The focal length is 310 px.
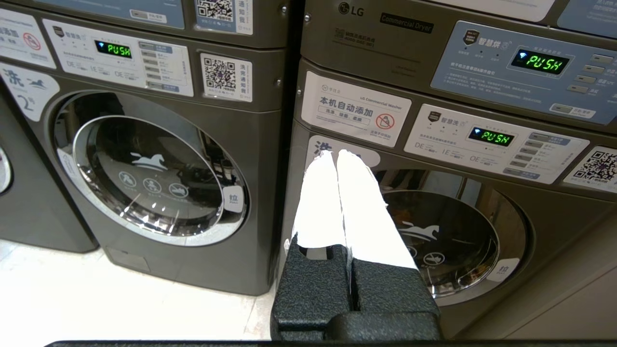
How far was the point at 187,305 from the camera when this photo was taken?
3.916 feet

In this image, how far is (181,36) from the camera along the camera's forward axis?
0.56 metres

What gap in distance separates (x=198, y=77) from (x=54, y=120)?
1.461 feet

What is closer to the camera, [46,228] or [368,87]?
[368,87]

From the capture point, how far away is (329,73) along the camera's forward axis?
0.55m

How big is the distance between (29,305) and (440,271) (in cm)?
141.4

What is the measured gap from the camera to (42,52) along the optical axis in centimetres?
63.5

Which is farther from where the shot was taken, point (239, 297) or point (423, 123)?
point (239, 297)

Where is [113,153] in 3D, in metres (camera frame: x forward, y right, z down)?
(0.827, -0.520, -0.057)

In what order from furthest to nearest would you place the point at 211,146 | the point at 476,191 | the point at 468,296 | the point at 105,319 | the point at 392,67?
1. the point at 105,319
2. the point at 468,296
3. the point at 211,146
4. the point at 476,191
5. the point at 392,67

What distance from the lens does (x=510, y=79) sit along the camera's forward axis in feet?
1.55

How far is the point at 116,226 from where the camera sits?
1.05 metres

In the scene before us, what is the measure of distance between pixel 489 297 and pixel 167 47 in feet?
3.45

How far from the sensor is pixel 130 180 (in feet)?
2.91

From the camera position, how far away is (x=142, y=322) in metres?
1.14

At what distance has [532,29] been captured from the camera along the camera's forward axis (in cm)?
42.8

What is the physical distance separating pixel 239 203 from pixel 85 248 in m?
0.85

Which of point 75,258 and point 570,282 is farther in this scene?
point 75,258

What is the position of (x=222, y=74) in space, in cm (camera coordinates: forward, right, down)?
(60.6, -16.7, -19.3)

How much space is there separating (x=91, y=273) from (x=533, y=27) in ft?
5.07

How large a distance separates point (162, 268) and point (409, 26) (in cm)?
115.9

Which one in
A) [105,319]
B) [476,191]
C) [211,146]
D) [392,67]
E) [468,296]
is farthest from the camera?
[105,319]

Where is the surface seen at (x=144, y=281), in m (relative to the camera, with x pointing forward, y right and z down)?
(1.235, -0.651, 0.424)
